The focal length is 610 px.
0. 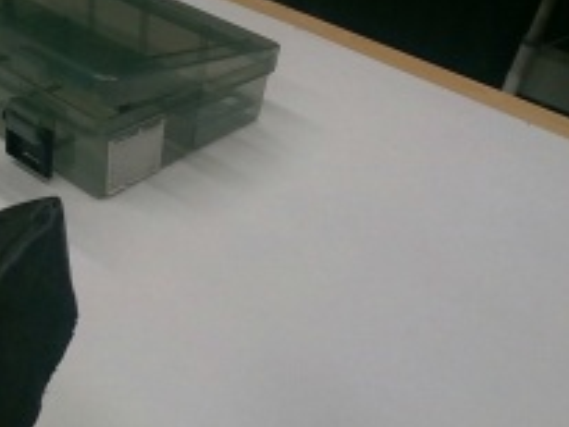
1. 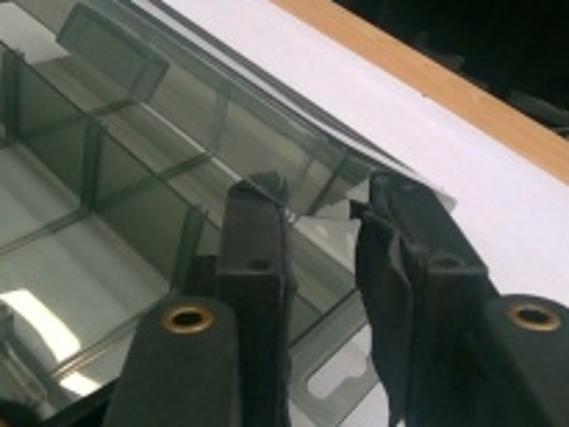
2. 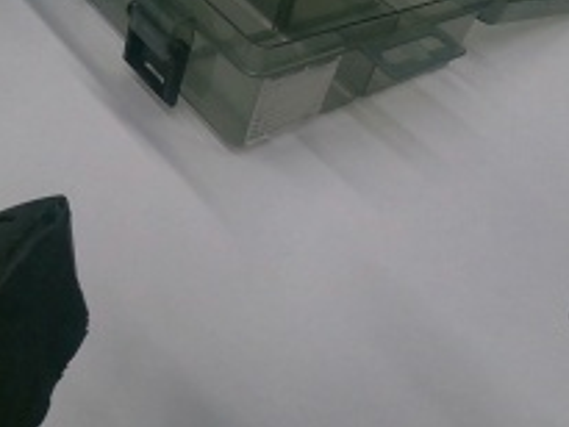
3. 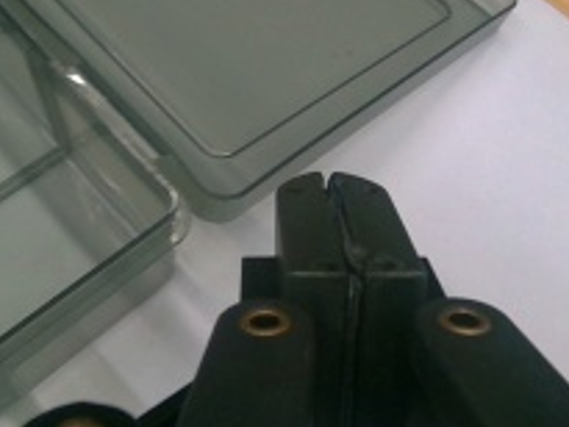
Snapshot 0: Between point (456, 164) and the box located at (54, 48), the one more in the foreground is the box located at (54, 48).
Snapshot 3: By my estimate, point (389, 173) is 7.0 inches from the camera.
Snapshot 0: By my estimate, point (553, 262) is 11.9 inches from the camera.
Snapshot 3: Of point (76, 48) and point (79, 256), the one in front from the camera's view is point (79, 256).
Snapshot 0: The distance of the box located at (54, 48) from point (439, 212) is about 8.0 inches.
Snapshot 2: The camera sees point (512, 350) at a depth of 7.0 inches.
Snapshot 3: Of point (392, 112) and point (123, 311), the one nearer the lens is point (123, 311).
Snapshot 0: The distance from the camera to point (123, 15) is 15.2 inches.
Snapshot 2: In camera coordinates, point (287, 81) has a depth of 7.3 inches.
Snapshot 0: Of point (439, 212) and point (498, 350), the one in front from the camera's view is point (498, 350).
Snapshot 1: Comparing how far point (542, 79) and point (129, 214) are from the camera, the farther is point (542, 79).
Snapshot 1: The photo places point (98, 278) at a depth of 7.9 inches.
